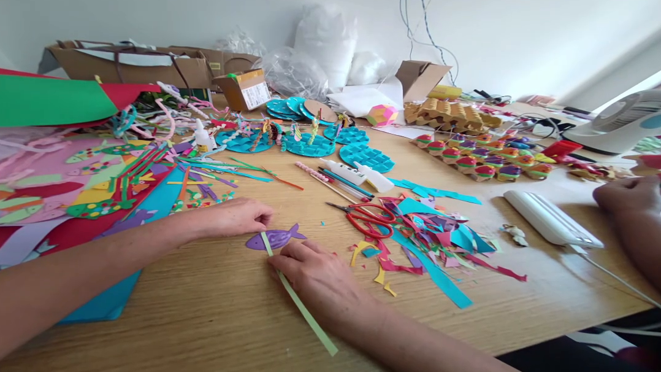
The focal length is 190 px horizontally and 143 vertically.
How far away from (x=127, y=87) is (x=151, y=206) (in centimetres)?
40.8

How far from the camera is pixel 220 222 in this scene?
7.54 inches

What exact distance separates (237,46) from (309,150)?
695 mm

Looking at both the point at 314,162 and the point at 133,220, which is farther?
the point at 314,162

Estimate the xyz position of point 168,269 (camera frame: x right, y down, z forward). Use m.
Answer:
(-0.196, 0.136, 0.212)

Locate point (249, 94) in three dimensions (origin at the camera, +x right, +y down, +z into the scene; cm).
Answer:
(-24.7, -37.4, 52.0)

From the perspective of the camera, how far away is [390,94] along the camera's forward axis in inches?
32.59

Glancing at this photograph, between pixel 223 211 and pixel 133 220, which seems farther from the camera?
pixel 133 220

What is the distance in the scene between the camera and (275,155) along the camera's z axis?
0.43m

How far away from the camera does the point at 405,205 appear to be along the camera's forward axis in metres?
0.41

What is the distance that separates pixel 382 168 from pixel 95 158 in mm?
595

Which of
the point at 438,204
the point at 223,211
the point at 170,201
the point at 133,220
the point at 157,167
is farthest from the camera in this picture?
the point at 438,204

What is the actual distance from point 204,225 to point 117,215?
0.610ft

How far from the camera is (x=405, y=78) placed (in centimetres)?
91.8

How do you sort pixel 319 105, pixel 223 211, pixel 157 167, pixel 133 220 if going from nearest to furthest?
1. pixel 223 211
2. pixel 133 220
3. pixel 157 167
4. pixel 319 105

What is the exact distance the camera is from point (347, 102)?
2.344ft

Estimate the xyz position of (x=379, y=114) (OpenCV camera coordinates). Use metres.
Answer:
(0.157, -0.314, 0.653)

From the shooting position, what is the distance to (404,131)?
72.1 centimetres

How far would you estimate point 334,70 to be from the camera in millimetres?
777

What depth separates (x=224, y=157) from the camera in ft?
1.26

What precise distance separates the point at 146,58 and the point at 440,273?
805 mm

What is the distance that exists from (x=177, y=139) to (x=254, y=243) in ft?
1.25
